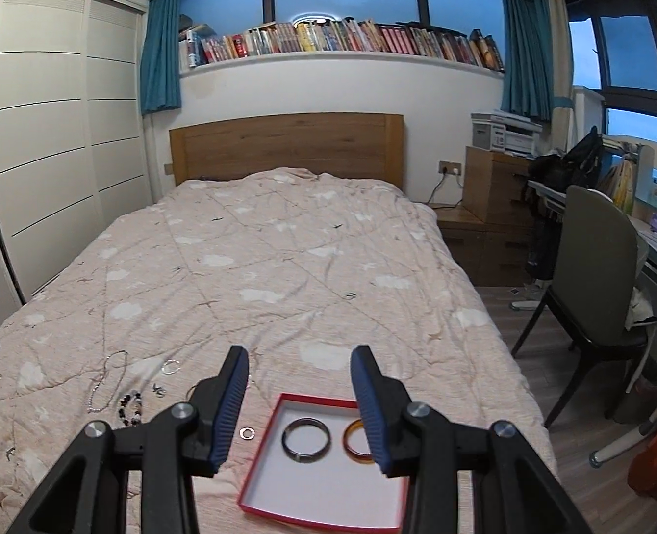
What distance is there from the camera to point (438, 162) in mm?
1839

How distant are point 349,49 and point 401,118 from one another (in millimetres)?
555

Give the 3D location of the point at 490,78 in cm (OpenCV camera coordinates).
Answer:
(112.6, -126.0, 152.2)

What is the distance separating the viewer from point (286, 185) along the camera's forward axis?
5.070 feet

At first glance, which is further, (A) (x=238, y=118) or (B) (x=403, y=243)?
(A) (x=238, y=118)

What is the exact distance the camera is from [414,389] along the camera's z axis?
485mm

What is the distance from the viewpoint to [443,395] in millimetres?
461

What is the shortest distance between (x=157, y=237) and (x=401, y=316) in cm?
100.3

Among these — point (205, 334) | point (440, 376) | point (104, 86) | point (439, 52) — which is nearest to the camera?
point (440, 376)

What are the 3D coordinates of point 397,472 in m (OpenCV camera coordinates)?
(0.020, 0.054, 0.065)

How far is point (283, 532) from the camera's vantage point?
263mm

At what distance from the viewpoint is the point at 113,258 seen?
94.4cm

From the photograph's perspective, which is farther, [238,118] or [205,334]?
[238,118]

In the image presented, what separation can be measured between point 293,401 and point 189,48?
7.206 ft

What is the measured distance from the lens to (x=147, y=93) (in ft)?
5.087

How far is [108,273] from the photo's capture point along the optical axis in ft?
2.772

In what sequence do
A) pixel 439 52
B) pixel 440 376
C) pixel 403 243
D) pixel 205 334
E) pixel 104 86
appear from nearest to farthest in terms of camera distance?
1. pixel 440 376
2. pixel 205 334
3. pixel 403 243
4. pixel 104 86
5. pixel 439 52

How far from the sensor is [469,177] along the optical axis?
1760 mm

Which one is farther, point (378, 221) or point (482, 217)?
point (482, 217)

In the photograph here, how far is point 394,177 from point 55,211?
1.979m

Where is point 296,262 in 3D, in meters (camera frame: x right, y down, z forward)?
(-0.099, -0.013, 0.940)

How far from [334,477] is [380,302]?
0.459m

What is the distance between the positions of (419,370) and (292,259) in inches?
22.02
